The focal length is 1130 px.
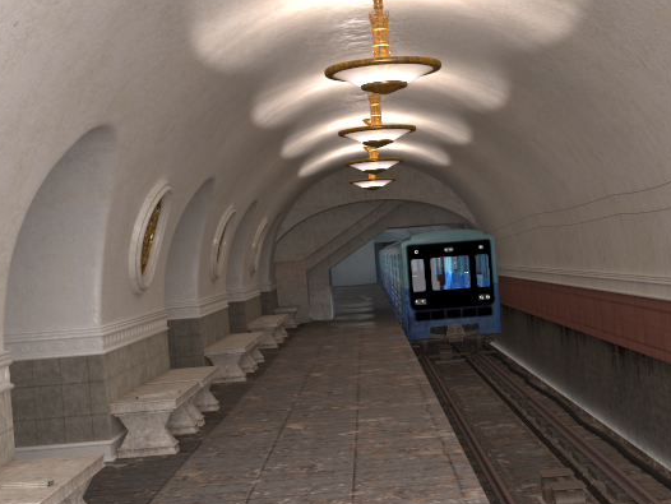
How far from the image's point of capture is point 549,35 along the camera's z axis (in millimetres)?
10306

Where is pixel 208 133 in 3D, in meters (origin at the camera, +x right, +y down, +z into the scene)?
(-1.41, -1.32, 12.76)

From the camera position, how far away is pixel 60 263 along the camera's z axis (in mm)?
10397

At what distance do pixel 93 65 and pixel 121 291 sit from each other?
399 cm

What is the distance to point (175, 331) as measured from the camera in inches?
647

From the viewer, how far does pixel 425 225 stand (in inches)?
1252

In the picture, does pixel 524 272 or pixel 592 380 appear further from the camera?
pixel 524 272

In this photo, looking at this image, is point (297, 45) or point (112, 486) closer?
point (112, 486)

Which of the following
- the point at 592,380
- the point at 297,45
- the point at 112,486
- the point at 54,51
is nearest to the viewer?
the point at 54,51

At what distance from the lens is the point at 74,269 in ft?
34.1

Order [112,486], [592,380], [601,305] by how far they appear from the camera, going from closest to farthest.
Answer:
[112,486] → [601,305] → [592,380]

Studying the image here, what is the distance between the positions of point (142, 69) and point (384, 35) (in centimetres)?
214

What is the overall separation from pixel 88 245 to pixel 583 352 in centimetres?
931

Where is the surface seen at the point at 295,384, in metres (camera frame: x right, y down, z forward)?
(-0.54, 1.81, 15.49)

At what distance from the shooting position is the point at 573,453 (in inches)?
545

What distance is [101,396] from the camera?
10418mm

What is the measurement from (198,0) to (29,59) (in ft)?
6.47

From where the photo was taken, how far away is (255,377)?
1698 cm

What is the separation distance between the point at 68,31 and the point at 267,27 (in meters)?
3.58

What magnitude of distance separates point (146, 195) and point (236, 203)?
7.02m

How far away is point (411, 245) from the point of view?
83.6 ft

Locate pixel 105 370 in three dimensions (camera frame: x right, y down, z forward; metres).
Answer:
(-2.09, 1.08, 10.46)
